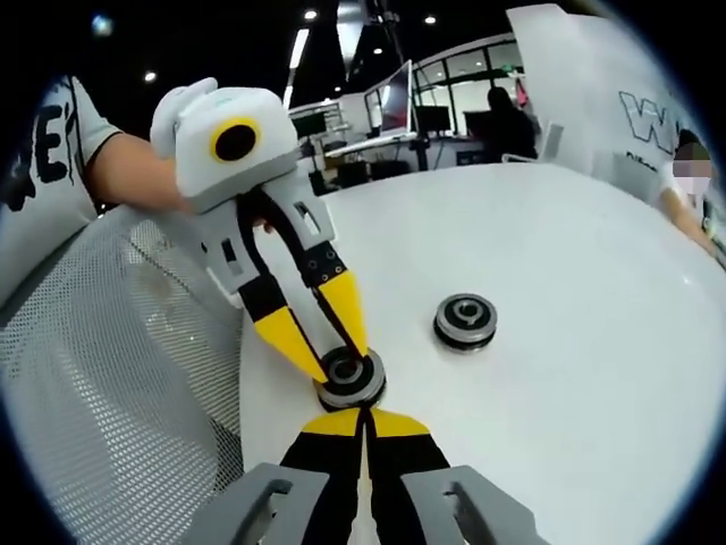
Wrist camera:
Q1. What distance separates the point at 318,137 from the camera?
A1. Around 308.4 centimetres.

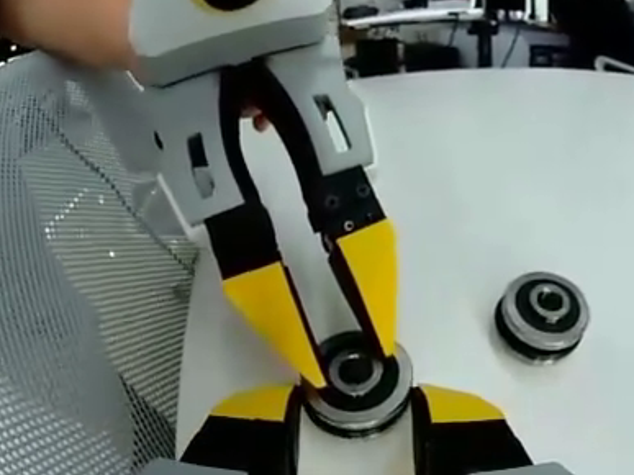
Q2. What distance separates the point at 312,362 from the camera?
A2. Around 11.2 centimetres.

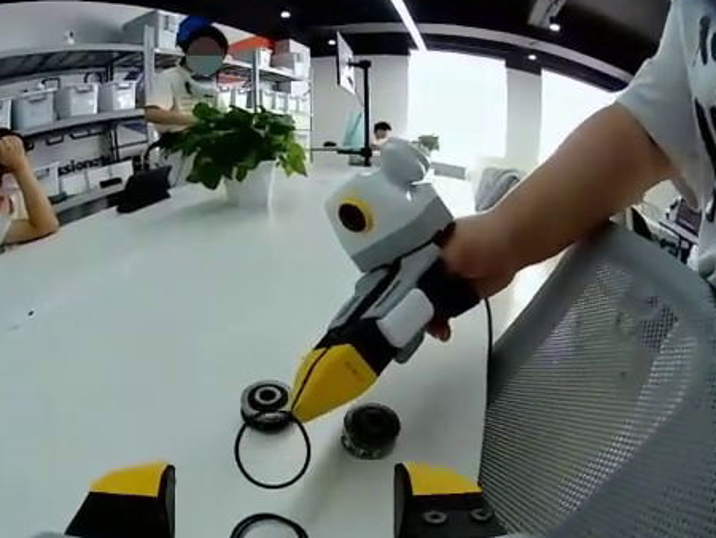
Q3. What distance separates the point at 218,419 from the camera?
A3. Around 22.7 centimetres.

